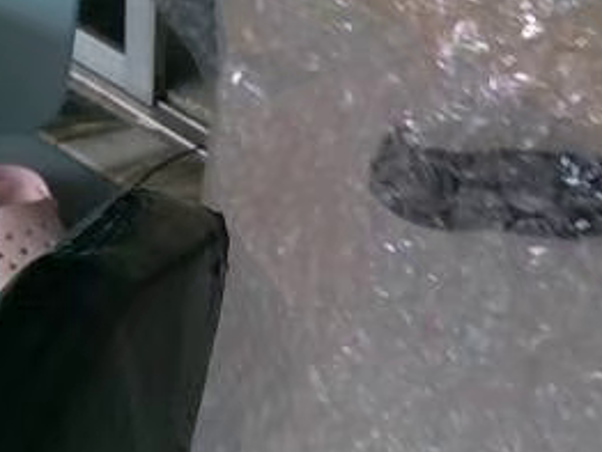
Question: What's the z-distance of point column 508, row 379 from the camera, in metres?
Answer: Approximately 0.186 metres.

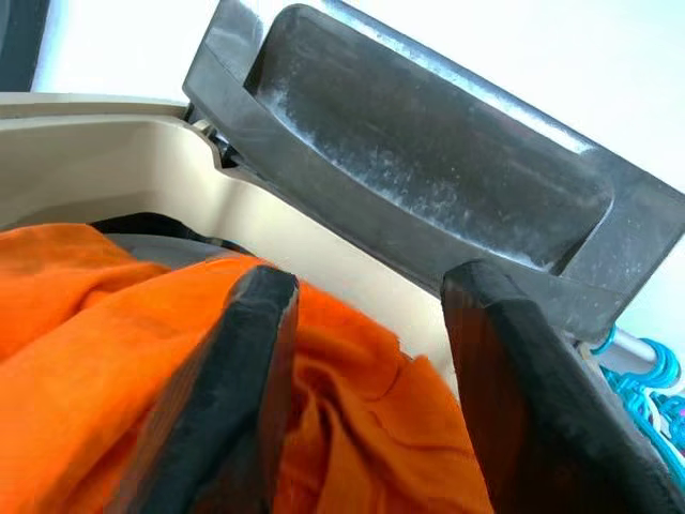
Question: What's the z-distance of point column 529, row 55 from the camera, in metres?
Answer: Approximately 0.462 metres.

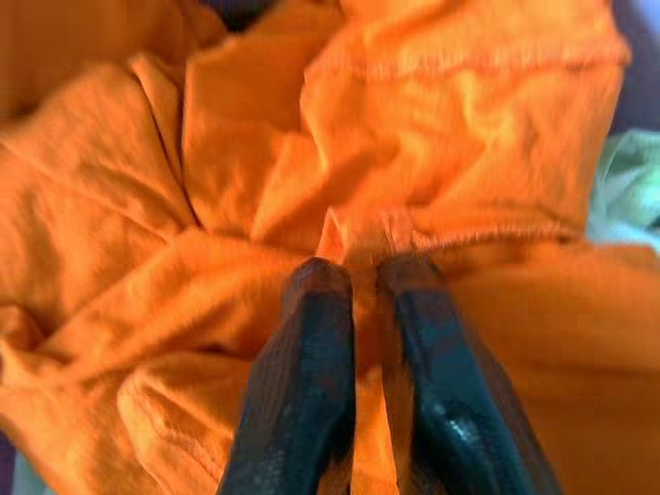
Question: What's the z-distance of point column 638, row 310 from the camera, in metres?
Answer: Approximately 0.088 metres.

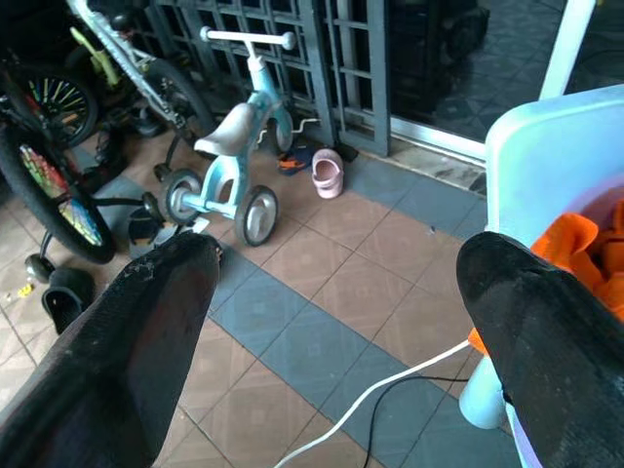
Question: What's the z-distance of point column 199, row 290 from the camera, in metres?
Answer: Approximately 0.087 metres.

